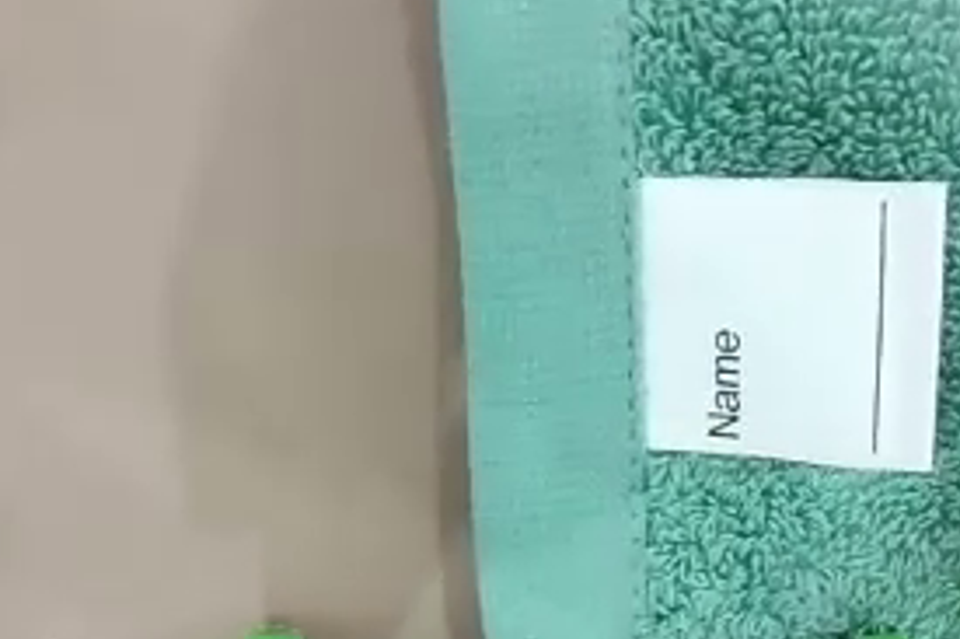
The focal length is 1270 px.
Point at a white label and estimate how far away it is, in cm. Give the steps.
Position in the image: (790, 295)
Endpoints: (643, 317), (939, 327)
Size in the image = sqrt((939 - 643)^2 + (327 - 317)^2) = 296 px
Physical size ≈ 3.2 cm
Depth = focal length * physical size / size in the image = 1270 * 3.2 / 296 = 13.7 cm
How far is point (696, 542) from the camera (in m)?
0.143
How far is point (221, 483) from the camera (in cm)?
14.3
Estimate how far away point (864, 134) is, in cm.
12.5
